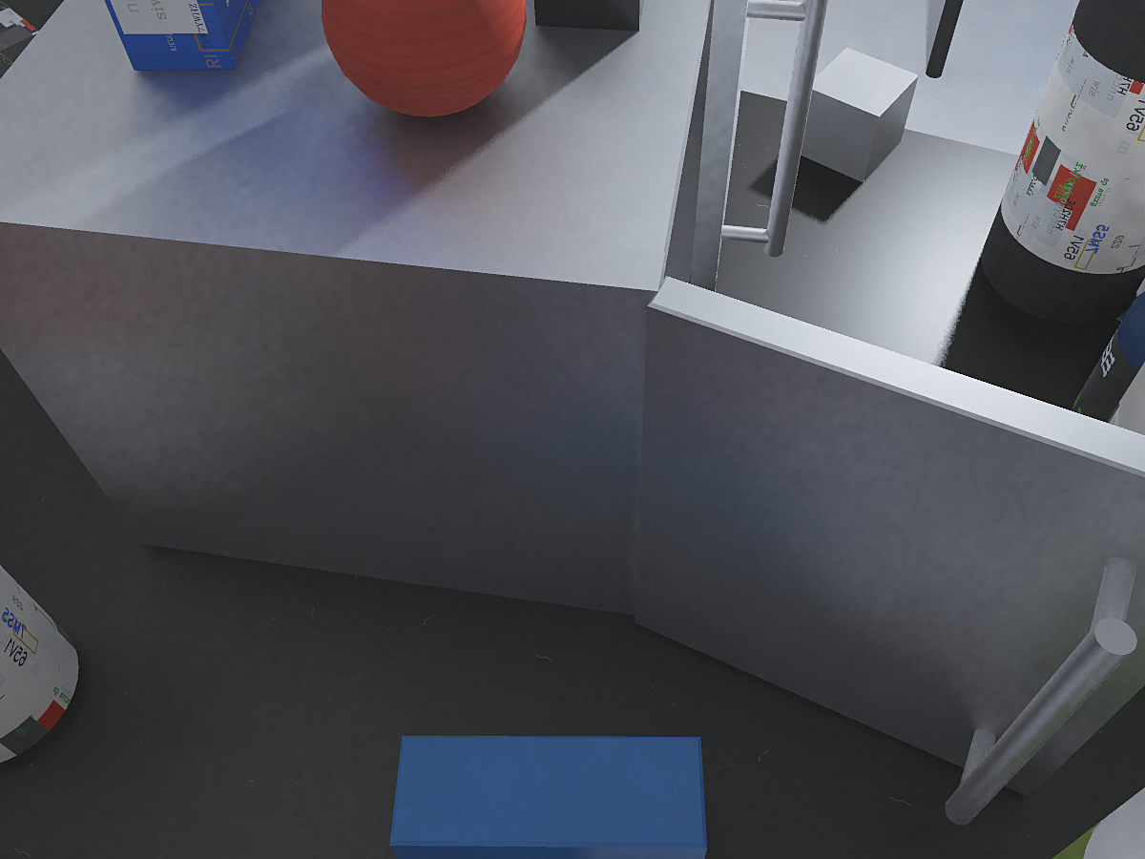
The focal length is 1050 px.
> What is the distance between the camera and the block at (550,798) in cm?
38.8 centimetres or so.
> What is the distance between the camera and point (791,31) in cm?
196.0 centimetres or so.
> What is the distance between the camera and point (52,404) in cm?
43.4 centimetres or so.
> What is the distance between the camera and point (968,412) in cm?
28.9 centimetres or so.
